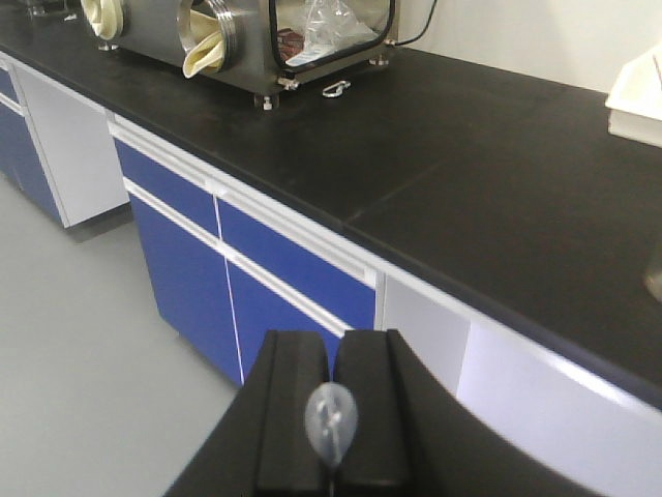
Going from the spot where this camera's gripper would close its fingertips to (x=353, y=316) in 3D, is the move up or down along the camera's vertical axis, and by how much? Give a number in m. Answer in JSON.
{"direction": "down", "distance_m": 0.098}

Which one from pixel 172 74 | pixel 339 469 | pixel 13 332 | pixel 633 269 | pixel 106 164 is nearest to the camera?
pixel 339 469

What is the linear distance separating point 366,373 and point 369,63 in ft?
4.014

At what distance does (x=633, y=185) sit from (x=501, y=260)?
288mm

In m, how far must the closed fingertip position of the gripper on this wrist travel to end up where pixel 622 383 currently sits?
0.447

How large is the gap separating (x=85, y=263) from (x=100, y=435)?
2.481 feet

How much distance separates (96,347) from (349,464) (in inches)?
64.05

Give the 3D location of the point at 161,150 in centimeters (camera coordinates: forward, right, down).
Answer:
(102.2, -33.9, -16.3)

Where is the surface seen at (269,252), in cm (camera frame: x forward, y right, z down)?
(90.3, -11.1, 3.5)

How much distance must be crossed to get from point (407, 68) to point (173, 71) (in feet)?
1.800

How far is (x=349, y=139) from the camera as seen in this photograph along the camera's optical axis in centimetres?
92.5

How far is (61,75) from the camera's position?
1.228 m

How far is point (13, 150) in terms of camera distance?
1.935 metres

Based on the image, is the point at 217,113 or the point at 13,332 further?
the point at 13,332

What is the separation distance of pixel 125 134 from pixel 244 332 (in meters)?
0.501

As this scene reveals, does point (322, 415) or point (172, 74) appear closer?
point (322, 415)

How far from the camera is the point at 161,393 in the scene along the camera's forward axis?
4.528ft

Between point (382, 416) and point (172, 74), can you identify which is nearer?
point (382, 416)

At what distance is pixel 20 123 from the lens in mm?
1723

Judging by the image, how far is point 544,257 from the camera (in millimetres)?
607

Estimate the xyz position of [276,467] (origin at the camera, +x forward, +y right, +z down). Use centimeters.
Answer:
(7.6, -0.8, 3.5)

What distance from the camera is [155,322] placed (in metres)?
1.597

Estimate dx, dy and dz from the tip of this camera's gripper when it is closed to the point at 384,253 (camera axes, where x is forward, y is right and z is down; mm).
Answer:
(511, 64, -5)

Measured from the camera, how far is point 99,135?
1.868 metres

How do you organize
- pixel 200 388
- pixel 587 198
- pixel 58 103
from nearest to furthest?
pixel 587 198
pixel 200 388
pixel 58 103

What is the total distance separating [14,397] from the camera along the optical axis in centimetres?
137.7

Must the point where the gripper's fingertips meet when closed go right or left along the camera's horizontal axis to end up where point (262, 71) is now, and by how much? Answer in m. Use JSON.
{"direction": "left", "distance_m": 0.133}
